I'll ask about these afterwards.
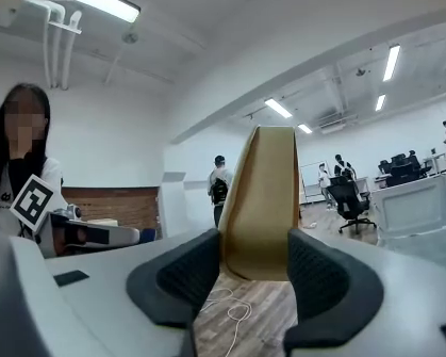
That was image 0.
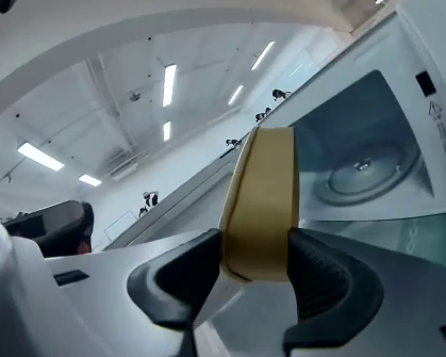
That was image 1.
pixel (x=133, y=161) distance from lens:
557 cm.
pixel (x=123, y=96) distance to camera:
333 cm.
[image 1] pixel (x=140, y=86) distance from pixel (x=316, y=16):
430 cm.
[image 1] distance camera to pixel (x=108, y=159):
506 cm.
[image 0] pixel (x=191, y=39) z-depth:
183 cm.
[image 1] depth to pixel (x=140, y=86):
339 cm.
